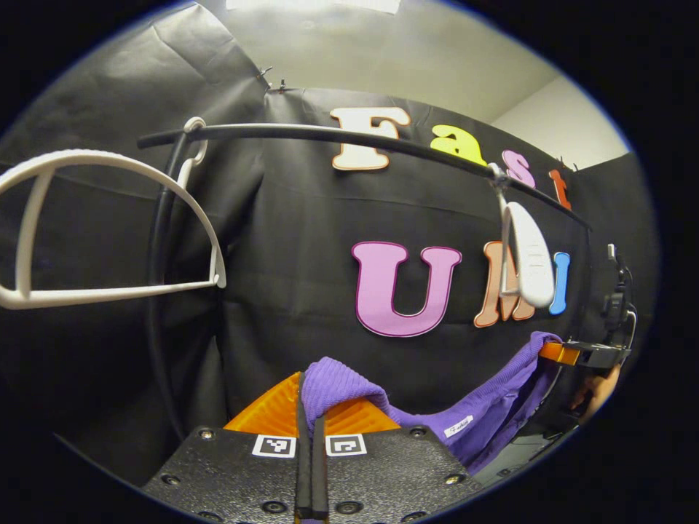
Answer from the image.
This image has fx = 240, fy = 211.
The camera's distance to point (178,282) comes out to 330 millimeters.
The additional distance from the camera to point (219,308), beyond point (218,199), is 77 millimeters.
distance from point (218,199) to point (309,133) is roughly 328 millimeters
